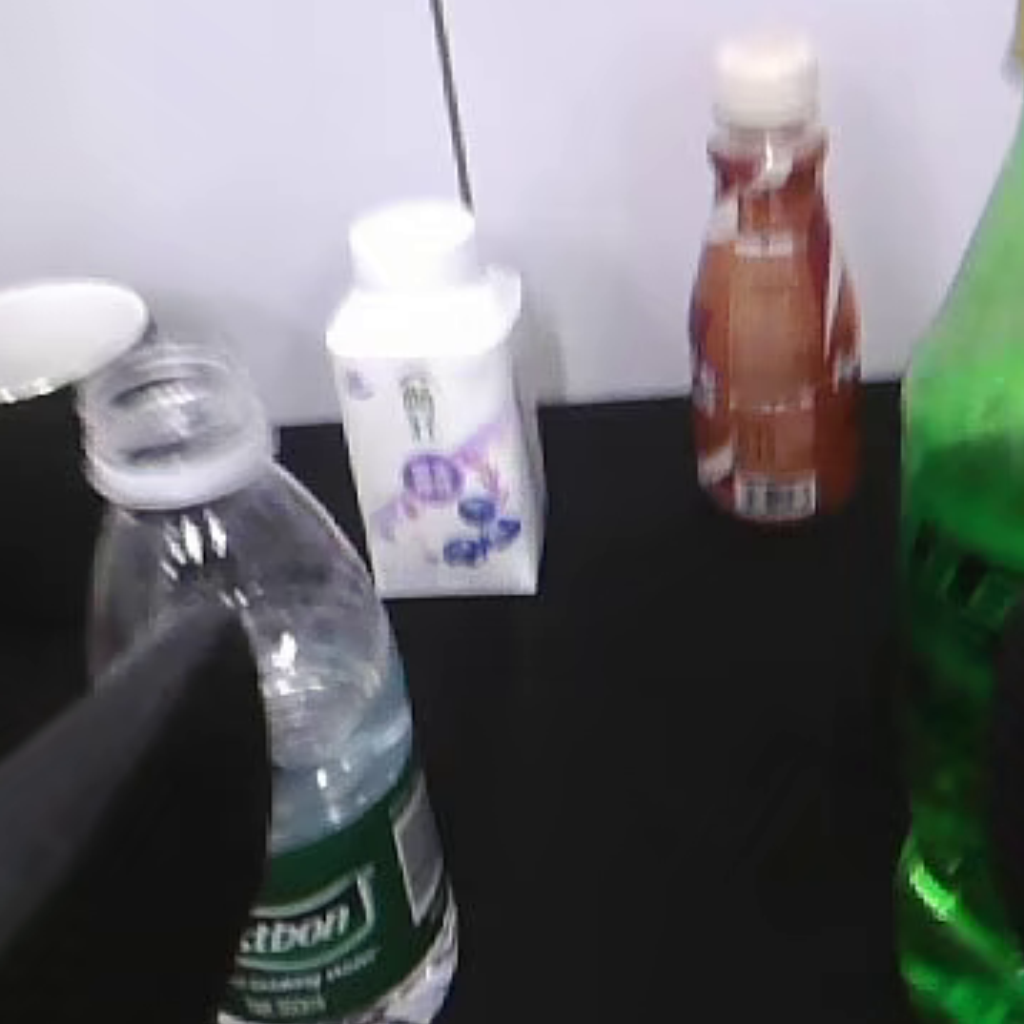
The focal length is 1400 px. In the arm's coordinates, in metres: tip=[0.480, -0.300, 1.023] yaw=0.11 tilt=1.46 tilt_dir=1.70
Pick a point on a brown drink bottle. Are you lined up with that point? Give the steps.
Brown drink bottle: at (770, 373)
Spot straight below the gripper: below the image
Offset right in the image ≈ 0.028 m
Offset up in the image ≈ 0.285 m
Image right, in the arm's axes = (cos(yaw), sin(yaw)) = (cos(0.11), sin(0.11)) = (0.994, 0.110)
Image up, in the arm's axes = (-sin(yaw), cos(yaw)) = (-0.110, 0.994)
Move = offset right · image right + offset up · image up = 0.028 · (0.994, 0.110) + 0.285 · (-0.110, 0.994) = (-0.004, 0.286) m
Target = tip + move = (0.480, -0.300) + (-0.004, 0.286) = (0.476, -0.014) m
Distance to move = √((-0.004)² + 0.286²) = 0.286 m
Lined up (within 0.02 m)? 0.286 ≥ 0.02, so no
